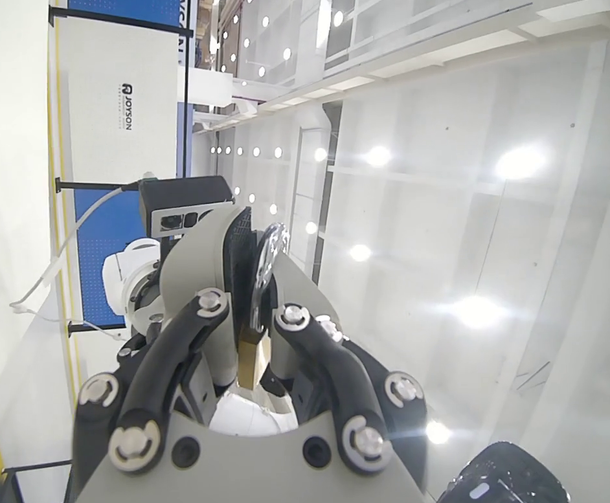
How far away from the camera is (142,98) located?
242.2 cm

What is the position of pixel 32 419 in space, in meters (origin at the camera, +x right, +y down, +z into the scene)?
(-1.973, 1.245, 1.947)

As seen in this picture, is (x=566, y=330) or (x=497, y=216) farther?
(x=497, y=216)

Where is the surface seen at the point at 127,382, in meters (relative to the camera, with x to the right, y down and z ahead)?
(-0.044, 0.033, 0.072)

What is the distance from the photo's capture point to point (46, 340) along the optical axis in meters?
2.271

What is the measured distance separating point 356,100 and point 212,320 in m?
5.159

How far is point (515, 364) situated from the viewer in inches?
137.70

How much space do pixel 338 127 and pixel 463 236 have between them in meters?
2.608

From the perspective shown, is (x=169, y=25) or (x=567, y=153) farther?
(x=567, y=153)

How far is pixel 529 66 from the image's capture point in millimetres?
3087

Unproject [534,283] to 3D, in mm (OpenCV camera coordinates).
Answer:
(2246, 316, 3292)

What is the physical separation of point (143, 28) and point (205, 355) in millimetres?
3115

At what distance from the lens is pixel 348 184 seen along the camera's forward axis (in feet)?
16.258

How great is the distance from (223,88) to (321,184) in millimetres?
2446

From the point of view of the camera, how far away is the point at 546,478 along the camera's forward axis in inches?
21.80

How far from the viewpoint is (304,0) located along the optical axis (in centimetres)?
457.5

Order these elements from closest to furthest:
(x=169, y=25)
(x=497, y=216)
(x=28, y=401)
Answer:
1. (x=28, y=401)
2. (x=169, y=25)
3. (x=497, y=216)

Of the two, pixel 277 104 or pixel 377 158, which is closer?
pixel 377 158

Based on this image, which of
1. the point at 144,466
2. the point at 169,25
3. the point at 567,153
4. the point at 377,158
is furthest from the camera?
the point at 377,158

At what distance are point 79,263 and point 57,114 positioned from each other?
137.2 cm

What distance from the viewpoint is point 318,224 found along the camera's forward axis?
5.716 metres

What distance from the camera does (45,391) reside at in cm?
222.8

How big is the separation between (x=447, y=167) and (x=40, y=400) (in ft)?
15.157
